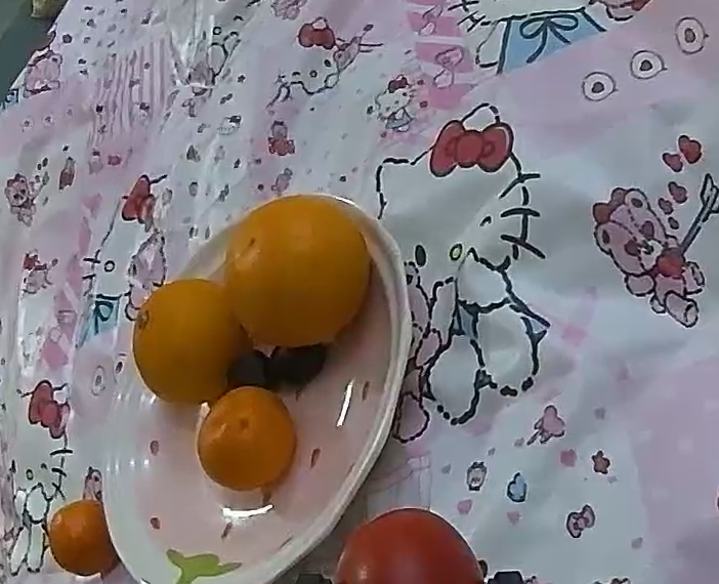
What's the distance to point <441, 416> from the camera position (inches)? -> 9
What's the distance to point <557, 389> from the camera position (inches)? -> 8
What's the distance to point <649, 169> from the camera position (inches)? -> 8
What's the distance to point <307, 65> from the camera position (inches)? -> 15
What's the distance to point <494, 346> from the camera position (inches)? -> 9
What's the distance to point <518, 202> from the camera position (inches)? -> 9
